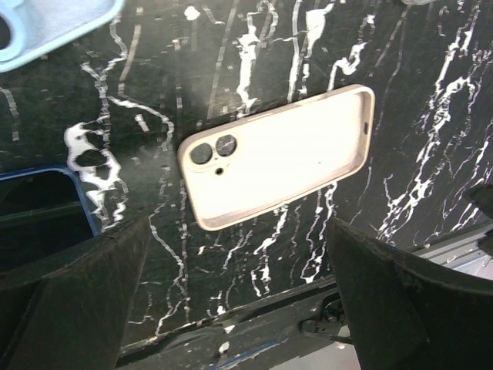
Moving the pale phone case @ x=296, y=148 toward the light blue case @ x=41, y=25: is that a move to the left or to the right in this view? left
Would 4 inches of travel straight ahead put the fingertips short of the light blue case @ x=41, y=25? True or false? false
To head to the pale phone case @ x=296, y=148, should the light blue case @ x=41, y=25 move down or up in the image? down
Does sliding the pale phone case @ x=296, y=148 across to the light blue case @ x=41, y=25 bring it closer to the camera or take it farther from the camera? closer
